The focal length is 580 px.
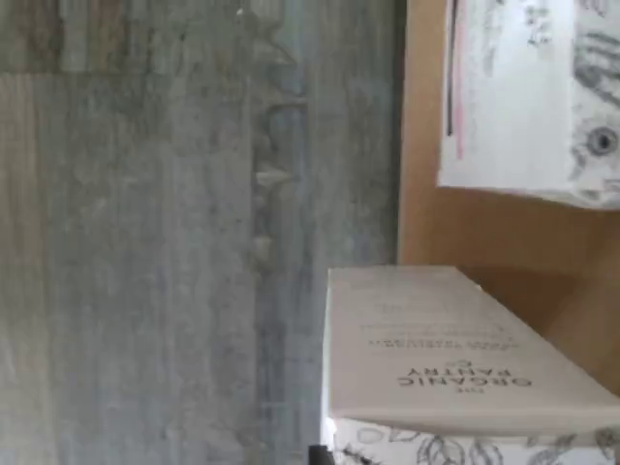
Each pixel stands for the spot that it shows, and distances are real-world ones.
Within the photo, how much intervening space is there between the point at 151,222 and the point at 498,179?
262mm

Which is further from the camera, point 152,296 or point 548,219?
point 152,296

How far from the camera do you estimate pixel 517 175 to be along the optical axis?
184 mm

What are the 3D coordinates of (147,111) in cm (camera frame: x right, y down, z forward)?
(-11.4, -8.7, 39.1)

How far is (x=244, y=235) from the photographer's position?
40.1 cm

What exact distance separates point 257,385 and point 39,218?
18.8cm

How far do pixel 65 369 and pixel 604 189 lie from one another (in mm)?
378

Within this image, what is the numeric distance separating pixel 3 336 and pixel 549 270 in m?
0.361

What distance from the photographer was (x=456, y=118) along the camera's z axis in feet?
0.878

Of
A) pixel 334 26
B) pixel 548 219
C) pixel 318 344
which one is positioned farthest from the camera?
pixel 318 344

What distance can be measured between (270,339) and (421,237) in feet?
0.462

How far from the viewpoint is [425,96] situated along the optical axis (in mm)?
320

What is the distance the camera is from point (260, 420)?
416 mm

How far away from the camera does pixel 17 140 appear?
1.290 feet

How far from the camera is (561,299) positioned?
0.327 metres

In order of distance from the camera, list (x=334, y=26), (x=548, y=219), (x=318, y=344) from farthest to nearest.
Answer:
(x=318, y=344), (x=334, y=26), (x=548, y=219)

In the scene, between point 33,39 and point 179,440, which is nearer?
point 33,39

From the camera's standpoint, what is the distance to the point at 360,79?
1.276ft

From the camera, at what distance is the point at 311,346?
410mm

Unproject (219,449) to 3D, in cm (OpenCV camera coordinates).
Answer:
(-7.1, 14.7, 41.9)

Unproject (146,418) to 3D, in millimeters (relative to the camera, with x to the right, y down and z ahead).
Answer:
(-121, 124, 416)

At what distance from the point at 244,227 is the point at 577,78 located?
284 mm

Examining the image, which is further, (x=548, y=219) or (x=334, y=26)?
(x=334, y=26)
